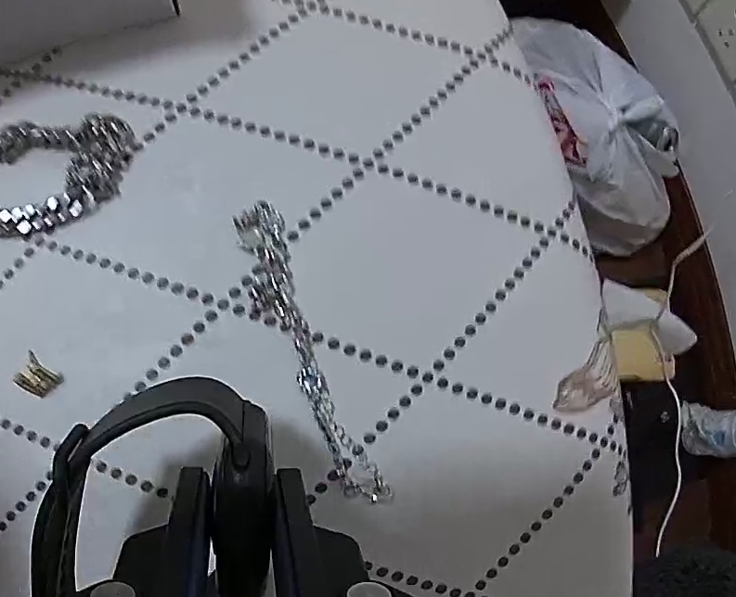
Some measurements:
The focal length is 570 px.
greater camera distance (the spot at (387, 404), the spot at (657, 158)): spot at (657, 158)
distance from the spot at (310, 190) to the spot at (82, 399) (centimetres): 9.4
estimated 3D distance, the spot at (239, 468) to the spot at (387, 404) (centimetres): 7.1
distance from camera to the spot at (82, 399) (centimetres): 15.1
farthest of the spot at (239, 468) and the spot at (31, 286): spot at (31, 286)
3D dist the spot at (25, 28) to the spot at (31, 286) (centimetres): 9.4
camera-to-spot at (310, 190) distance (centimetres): 17.4
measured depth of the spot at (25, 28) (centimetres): 15.7
